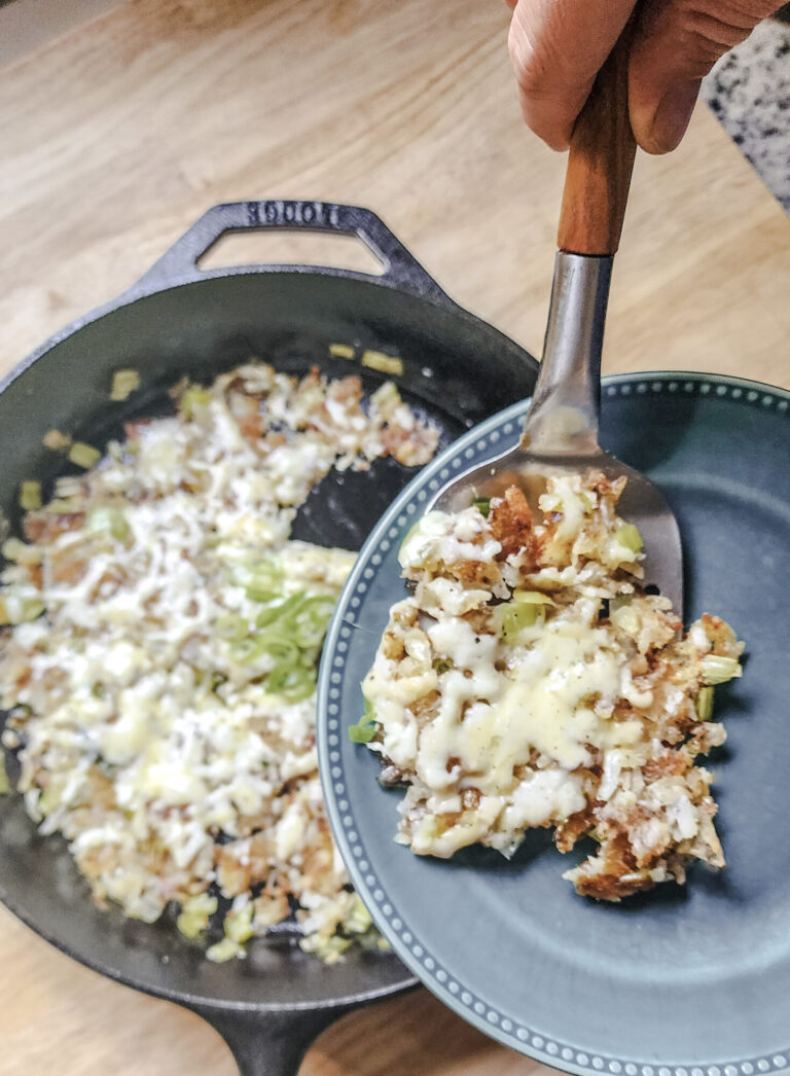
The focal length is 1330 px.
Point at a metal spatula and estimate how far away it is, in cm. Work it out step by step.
Location: (581, 339)
Edges: (620, 42), (646, 584)
Apparent size = √((646 − 620)² + (584 − 42)²) = 543 px
True size ≈ 17.6 cm
Distance from the camera = focal length × true size / apparent size = 1330 × 17.6 / 543 = 43.1 cm
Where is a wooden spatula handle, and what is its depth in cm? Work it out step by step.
Location: (599, 164)
Edges: (585, 252), (626, 28)
Apparent size = √((626 − 585)² + (252 − 28)²) = 228 px
True size ≈ 7.0 cm
Distance from the camera = focal length × true size / apparent size = 1330 × 7.0 / 228 = 40.8 cm
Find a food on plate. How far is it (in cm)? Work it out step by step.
Location: (547, 692)
Edges: (457, 514), (650, 886)
Apparent size = √((650 − 457)² + (886 − 514)²) = 419 px
True size ≈ 13.7 cm
Distance from the camera = focal length × true size / apparent size = 1330 × 13.7 / 419 = 43.5 cm
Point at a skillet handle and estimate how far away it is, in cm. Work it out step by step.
Location: (291, 220)
Edges: (178, 240), (433, 279)
Apparent size = √((433 − 178)² + (279 − 240)²) = 258 px
True size ≈ 9.9 cm
Distance from the camera = focal length × true size / apparent size = 1330 × 9.9 / 258 = 51.0 cm
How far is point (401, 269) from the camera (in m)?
0.511
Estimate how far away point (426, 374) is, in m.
0.565
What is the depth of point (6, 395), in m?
0.523
